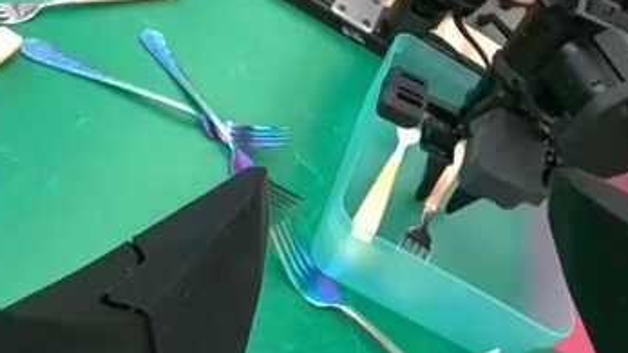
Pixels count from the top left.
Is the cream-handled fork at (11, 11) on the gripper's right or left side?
left
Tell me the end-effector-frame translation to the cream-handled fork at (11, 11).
left: 268 millimetres; down: 36 millimetres; forward: 329 millimetres
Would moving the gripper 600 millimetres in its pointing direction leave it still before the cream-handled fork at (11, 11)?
nope
